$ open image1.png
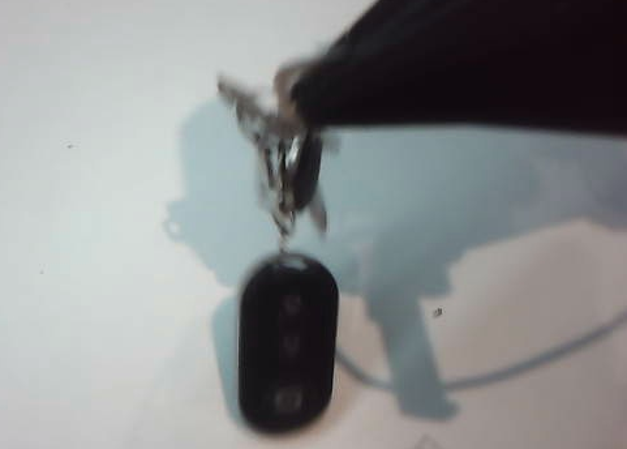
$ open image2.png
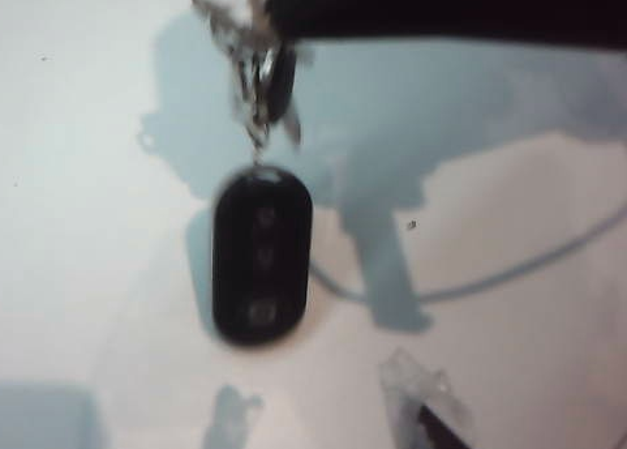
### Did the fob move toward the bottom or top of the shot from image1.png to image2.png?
top

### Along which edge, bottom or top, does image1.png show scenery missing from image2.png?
top

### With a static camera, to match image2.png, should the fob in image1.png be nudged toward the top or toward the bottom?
toward the top

